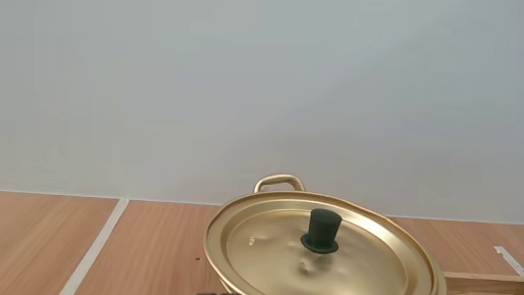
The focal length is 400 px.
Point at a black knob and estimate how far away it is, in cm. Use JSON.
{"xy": [321, 231], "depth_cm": 27.8}
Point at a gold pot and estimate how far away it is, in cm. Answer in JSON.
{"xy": [335, 294], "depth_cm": 24.9}
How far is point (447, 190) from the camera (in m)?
0.492
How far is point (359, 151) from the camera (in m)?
0.466
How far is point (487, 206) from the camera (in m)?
0.503
